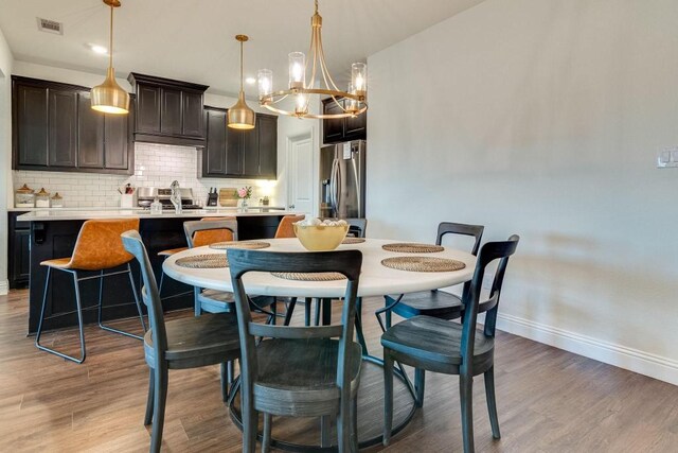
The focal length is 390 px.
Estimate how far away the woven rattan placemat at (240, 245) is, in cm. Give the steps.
Edge pixels: (210, 245), (270, 245)
Physical span ≈ 32.9 cm
Apparent span = 270 - 210 = 60 px
Distance = focal length * physical span / apparent span = 390 * 32.9 / 60 = 213.8 cm
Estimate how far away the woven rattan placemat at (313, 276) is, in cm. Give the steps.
Edge pixels: (275, 276), (345, 276)
Physical span ≈ 24.4 cm
Apparent span = 345 - 275 = 70 px
Distance = focal length * physical span / apparent span = 390 * 24.4 / 70 = 135.9 cm
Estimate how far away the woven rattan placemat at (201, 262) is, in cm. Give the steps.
Edge pixels: (175, 262), (227, 260)
Physical span ≈ 22.0 cm
Apparent span = sqrt((227 - 175)^2 + (262 - 260)^2) = 52 px
Distance = focal length * physical span / apparent span = 390 * 22.0 / 52 = 165.0 cm
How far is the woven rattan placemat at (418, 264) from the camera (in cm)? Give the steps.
Edge pixels: (380, 262), (465, 267)
Physical span ≈ 36.2 cm
Apparent span = sqrt((465 - 380)^2 + (267 - 262)^2) = 85 px
Distance = focal length * physical span / apparent span = 390 * 36.2 / 85 = 166.1 cm
